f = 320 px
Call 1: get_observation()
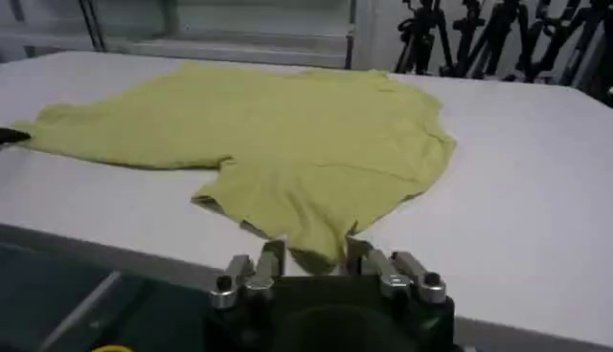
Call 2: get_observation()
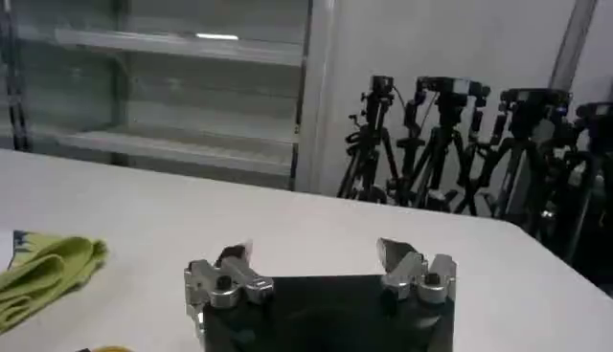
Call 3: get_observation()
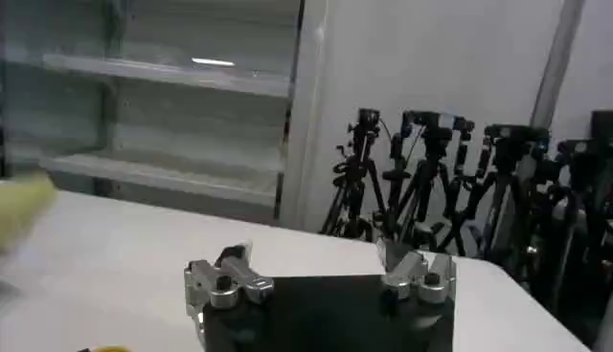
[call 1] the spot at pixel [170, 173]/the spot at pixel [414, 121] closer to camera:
the spot at pixel [170, 173]
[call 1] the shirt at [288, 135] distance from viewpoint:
39 cm
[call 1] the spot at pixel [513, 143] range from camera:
40 cm
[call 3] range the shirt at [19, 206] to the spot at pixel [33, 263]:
16 cm
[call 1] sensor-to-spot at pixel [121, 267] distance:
24 cm
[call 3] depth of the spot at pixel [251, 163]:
144 cm
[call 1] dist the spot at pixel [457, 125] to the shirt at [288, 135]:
24 cm
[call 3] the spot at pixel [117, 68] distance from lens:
102 cm
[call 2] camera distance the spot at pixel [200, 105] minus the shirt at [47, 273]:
115 cm
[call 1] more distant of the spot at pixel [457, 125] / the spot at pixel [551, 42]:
the spot at pixel [551, 42]
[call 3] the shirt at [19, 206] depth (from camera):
28 cm
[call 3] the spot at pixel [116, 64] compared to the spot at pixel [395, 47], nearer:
the spot at pixel [116, 64]
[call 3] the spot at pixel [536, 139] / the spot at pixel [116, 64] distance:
138 cm
